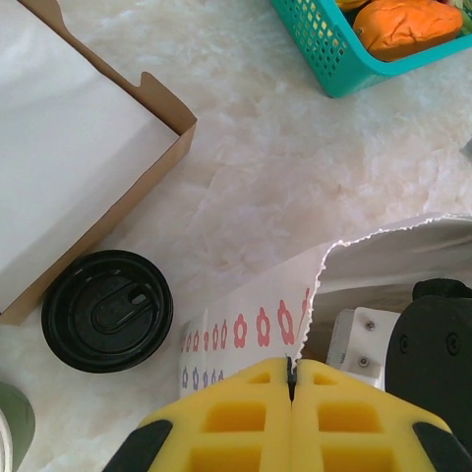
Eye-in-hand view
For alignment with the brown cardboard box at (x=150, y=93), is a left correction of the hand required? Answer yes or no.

Yes.

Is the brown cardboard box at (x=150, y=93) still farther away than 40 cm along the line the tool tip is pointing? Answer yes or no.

No.

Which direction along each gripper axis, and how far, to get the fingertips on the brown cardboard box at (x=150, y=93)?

Left by 12.3 cm / up by 3.9 cm / forward by 28.4 cm.

